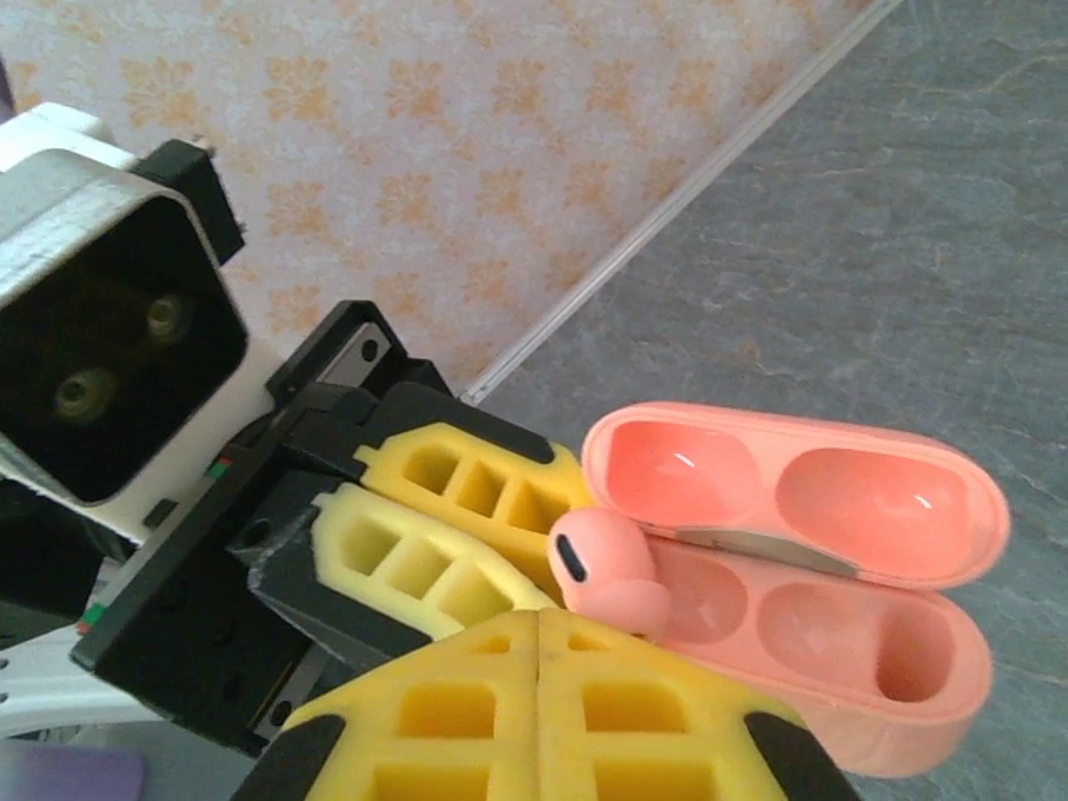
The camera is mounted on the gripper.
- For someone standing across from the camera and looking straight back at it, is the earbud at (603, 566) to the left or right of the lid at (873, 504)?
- right
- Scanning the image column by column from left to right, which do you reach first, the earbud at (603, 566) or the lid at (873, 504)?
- the earbud
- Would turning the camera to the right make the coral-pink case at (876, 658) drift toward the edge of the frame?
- no
